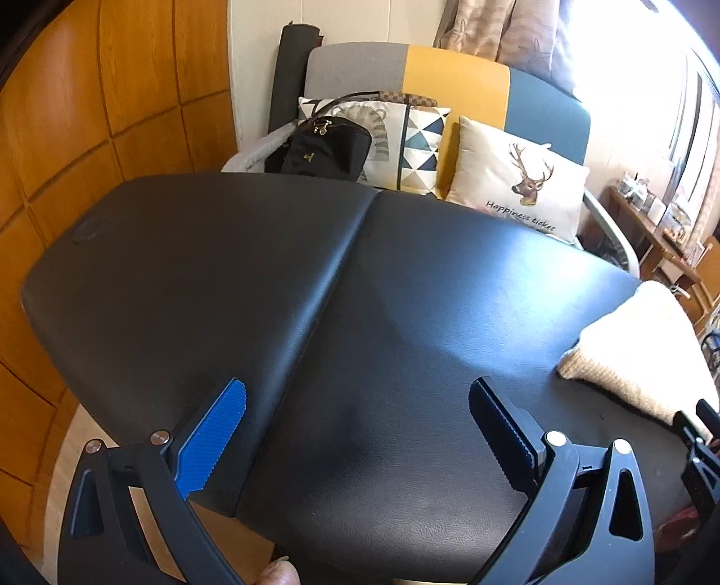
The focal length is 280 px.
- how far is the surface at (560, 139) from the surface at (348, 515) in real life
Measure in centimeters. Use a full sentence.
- The surface at (348, 515) and the surface at (560, 139) are 118.5 cm apart.
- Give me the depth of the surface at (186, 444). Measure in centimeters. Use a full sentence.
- The surface at (186, 444) sits 6.3 cm from the camera.
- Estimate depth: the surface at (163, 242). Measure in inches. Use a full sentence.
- From the lens, the surface at (163, 242) is about 15.9 in away.
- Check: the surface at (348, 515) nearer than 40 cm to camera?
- yes
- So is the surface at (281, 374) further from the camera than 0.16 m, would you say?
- yes
